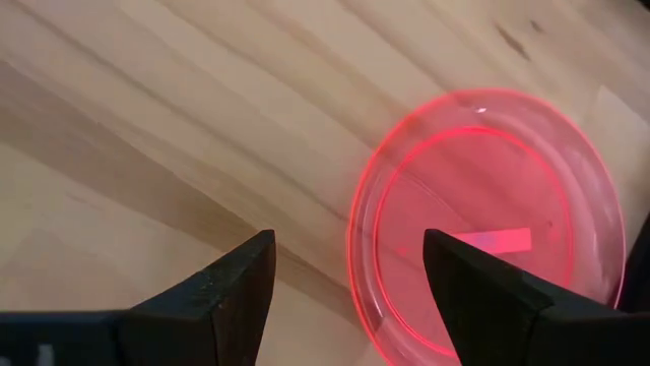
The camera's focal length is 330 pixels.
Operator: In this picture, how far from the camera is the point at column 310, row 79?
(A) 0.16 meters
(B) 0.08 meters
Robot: A
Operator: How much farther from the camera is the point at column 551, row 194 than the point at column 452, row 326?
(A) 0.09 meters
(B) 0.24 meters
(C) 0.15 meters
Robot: A
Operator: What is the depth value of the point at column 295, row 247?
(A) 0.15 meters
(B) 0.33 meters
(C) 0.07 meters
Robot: A
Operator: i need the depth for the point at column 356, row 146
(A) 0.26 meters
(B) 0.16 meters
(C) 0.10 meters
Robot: B
